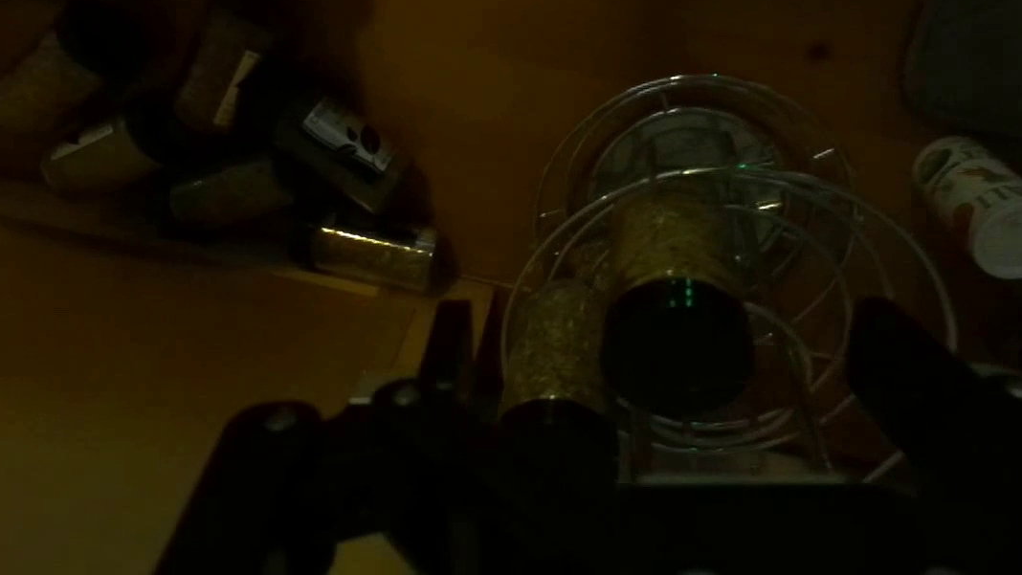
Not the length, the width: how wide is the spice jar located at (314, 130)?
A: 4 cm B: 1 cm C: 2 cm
A: 4 cm
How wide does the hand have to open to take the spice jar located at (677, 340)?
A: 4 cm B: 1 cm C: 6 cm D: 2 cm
A: 4 cm
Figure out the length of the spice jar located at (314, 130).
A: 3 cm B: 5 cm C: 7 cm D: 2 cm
C: 7 cm
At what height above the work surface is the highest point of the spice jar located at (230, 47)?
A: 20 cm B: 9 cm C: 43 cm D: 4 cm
D: 4 cm
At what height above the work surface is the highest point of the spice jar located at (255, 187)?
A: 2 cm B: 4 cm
B: 4 cm
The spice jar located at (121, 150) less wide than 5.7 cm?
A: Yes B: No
A: Yes
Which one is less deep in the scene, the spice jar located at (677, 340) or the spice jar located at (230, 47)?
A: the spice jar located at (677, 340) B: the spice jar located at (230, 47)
A: the spice jar located at (677, 340)
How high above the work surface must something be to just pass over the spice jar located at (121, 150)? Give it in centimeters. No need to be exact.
4 cm
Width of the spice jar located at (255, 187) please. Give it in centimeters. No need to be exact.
4 cm
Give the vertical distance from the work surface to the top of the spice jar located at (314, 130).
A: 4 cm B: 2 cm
A: 4 cm
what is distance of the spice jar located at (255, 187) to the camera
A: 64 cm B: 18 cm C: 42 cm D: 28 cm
C: 42 cm
